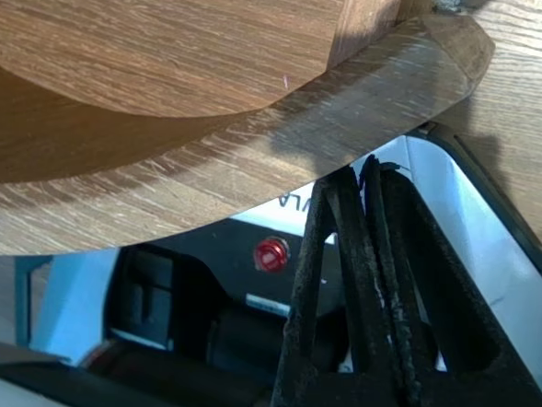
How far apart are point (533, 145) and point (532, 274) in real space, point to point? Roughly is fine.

It's about 272 mm.

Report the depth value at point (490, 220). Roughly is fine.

446 mm.

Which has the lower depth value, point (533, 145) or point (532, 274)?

Going with point (532, 274).

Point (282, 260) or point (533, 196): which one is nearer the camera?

I'd say point (282, 260).

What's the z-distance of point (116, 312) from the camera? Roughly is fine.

658 mm.

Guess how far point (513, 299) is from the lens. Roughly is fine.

Somewhere near 460 mm.

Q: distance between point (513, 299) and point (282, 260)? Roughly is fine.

Close to 196 mm.

